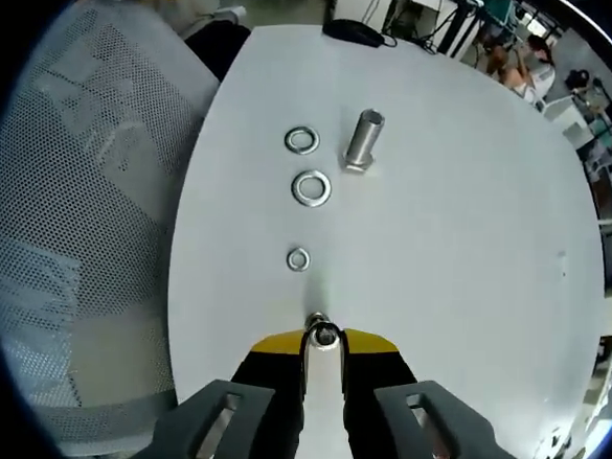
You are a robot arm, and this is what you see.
<question>Depth reading at the threaded stud at pixel (363, 139)? Use a full sentence.</question>
<answer>Relative to the camera, the threaded stud at pixel (363, 139) sits at a depth of 0.163 m.</answer>
<question>need distance the threaded stud at pixel (363, 139) to the white table at pixel (467, 223)
Use a full sentence.</question>
<answer>The threaded stud at pixel (363, 139) and the white table at pixel (467, 223) sit about 0.149 m from each other.</answer>
<question>What's the distance to the white table at pixel (467, 223) from the camera position? Use a full sentence.</question>
<answer>The white table at pixel (467, 223) sits 0.196 m from the camera.</answer>
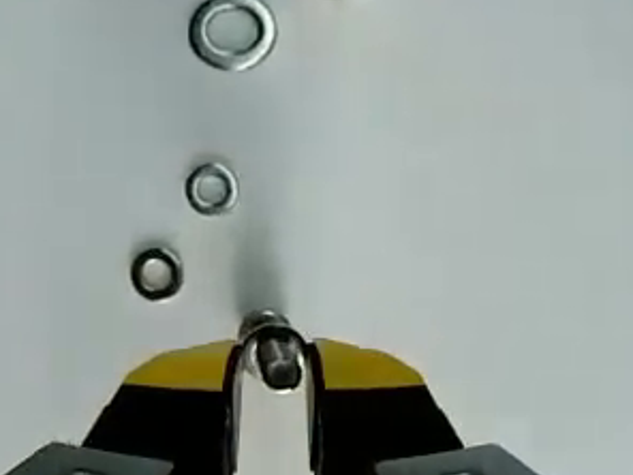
<question>Depth reading at the small dark washer at pixel (157, 270)? Use a full sentence.</question>
<answer>Relative to the camera, the small dark washer at pixel (157, 270) sits at a depth of 0.160 m.</answer>
<question>need distance the large silver washer at pixel (232, 31) to the small dark washer at pixel (157, 270)
Use a full sentence.</question>
<answer>The large silver washer at pixel (232, 31) and the small dark washer at pixel (157, 270) sit about 0.100 m from each other.</answer>
<question>What's the distance to the large silver washer at pixel (232, 31) from the camera position? Use a full sentence.</question>
<answer>The large silver washer at pixel (232, 31) sits 0.168 m from the camera.</answer>
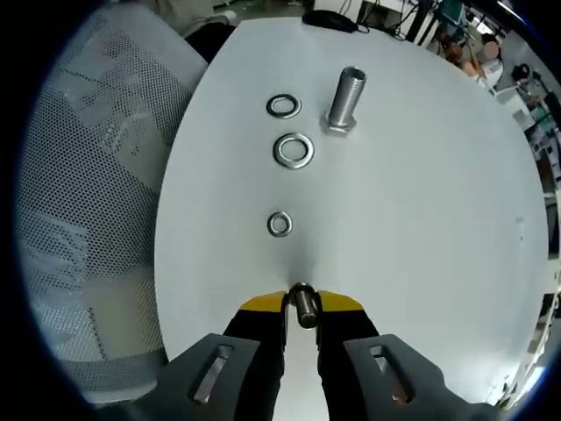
<question>Depth reading at the white counter at pixel (421, 228)? Use a full sentence.</question>
<answer>Relative to the camera, the white counter at pixel (421, 228) sits at a depth of 0.145 m.</answer>
<question>need distance point (182, 345) to the large washer at pixel (294, 150)
Use a full sentence.</question>
<answer>Point (182, 345) and the large washer at pixel (294, 150) sit about 0.215 m from each other.</answer>
<question>What's the distance to the small washer at pixel (280, 224) from the camera position? Use a full sentence.</question>
<answer>The small washer at pixel (280, 224) sits 0.144 m from the camera.</answer>
